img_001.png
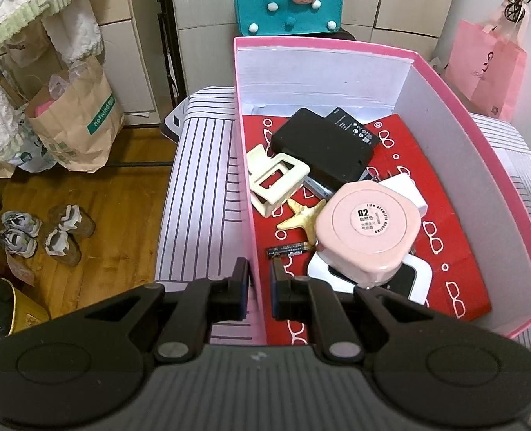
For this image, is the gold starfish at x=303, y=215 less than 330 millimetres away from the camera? yep
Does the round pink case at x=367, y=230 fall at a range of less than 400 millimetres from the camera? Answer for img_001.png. yep
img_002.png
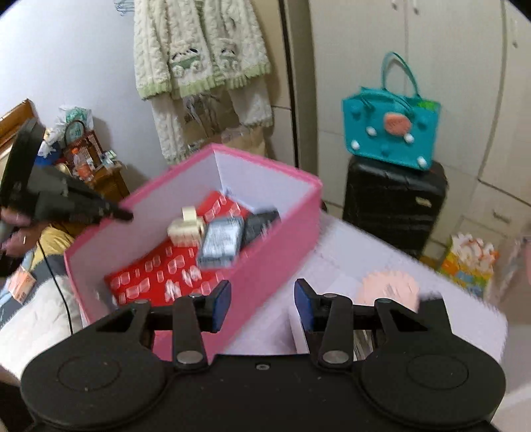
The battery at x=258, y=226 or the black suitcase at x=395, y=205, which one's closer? battery
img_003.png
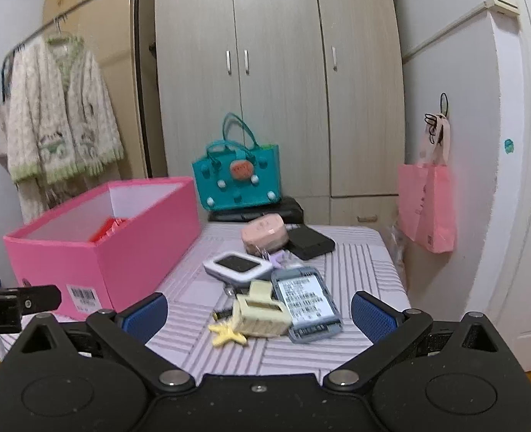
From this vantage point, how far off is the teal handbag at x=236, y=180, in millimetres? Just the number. 1041
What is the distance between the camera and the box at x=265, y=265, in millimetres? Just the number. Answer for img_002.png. 248
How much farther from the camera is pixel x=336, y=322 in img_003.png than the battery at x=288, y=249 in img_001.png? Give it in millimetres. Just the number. 38
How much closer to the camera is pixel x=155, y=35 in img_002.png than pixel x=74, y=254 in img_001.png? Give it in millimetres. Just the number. 267
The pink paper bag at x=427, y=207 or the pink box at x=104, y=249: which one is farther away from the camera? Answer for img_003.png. pink paper bag
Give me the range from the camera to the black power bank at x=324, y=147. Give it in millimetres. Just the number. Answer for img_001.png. 263
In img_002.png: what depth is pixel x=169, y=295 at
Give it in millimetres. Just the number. 301
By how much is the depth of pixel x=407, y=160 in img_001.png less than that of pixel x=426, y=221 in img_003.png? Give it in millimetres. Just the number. 519
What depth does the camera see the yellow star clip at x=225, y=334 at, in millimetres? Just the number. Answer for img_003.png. 267
